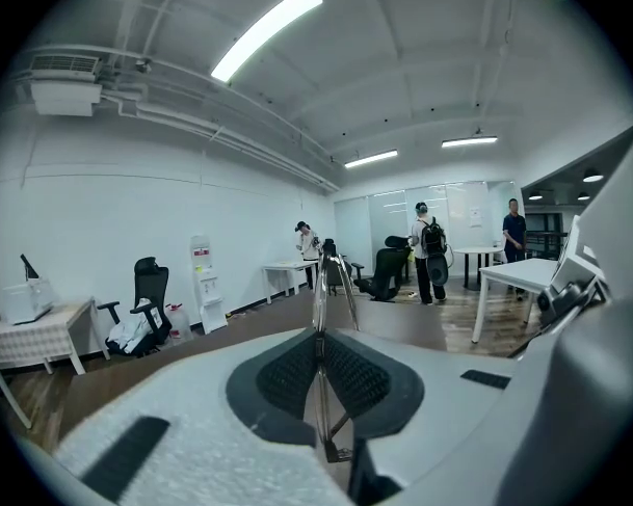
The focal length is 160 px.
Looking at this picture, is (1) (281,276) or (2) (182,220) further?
(1) (281,276)

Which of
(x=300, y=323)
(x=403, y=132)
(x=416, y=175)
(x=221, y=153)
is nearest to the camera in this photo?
(x=300, y=323)

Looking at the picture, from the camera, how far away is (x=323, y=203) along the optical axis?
15.435ft

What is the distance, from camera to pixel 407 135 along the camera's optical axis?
2.995m

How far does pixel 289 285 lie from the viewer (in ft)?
11.093

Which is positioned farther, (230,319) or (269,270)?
(269,270)

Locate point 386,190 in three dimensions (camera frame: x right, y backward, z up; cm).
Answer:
(192.0, -395.7, 172.5)

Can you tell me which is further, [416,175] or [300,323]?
[416,175]

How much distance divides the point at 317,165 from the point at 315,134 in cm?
95.5

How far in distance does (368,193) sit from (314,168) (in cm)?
167.9

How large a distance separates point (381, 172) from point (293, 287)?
3.856 metres

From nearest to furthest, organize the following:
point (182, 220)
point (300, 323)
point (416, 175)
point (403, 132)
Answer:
point (300, 323)
point (182, 220)
point (403, 132)
point (416, 175)

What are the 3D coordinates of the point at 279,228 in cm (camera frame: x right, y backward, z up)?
(-78.5, -322.6, 52.5)

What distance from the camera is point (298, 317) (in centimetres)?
68.6

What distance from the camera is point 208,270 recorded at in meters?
1.817

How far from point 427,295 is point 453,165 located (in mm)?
3420

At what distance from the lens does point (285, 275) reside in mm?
3292

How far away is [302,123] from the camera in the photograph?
2823 millimetres

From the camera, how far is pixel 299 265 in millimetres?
2509

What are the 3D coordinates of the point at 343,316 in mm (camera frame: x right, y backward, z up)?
(119, -663, -281)

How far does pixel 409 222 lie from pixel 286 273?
10.972 feet

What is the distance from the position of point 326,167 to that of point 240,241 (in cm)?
357.2

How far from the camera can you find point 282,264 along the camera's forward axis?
9.102 ft
